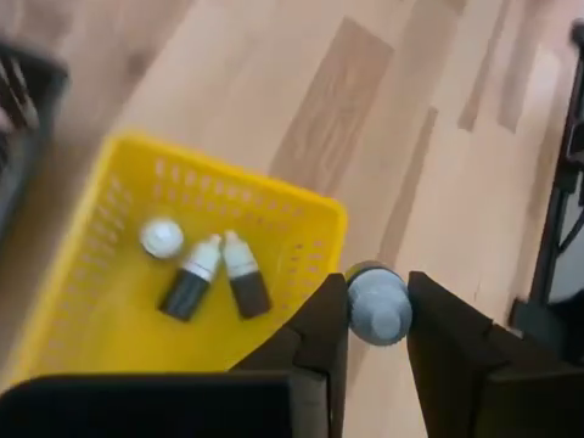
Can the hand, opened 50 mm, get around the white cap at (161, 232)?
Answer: Yes
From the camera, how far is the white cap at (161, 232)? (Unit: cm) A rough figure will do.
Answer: 21
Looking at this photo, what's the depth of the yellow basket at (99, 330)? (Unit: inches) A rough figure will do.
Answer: 8
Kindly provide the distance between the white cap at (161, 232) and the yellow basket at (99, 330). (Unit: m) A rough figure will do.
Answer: 0.06
